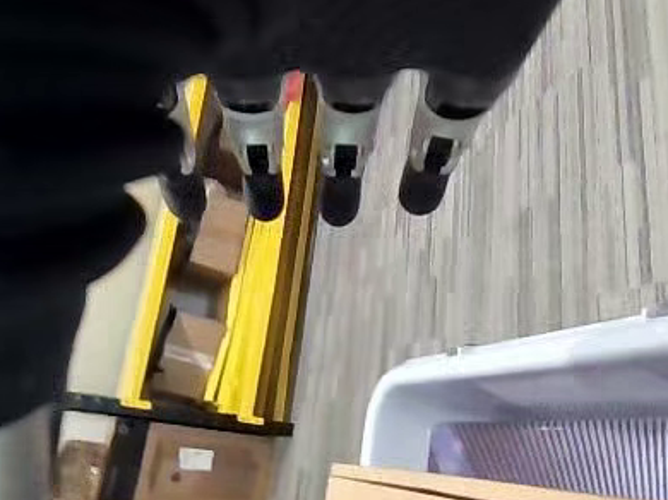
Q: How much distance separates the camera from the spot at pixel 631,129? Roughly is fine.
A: 35 inches
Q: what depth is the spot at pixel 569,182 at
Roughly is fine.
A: 38 inches
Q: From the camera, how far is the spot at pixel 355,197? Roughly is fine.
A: 7 inches
